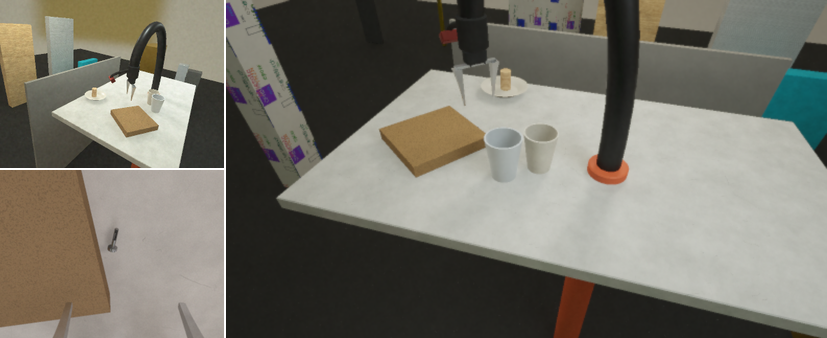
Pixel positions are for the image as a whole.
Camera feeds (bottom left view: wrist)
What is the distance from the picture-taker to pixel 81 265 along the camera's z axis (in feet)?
0.654

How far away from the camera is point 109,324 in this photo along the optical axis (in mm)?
289

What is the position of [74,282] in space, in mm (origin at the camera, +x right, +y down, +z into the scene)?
(-35, 27, 210)

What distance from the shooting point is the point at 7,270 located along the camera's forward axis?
0.200 metres

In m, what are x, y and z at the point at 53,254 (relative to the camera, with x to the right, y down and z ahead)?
(-0.051, 0.001, 0.192)

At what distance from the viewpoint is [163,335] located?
305mm

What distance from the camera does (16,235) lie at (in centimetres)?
18.1

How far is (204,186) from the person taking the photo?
196 millimetres

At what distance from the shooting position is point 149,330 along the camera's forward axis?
298 millimetres

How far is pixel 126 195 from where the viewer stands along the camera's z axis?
0.197 meters

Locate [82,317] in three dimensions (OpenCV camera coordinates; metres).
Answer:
(-0.037, 0.080, 0.280)

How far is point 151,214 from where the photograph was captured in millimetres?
208
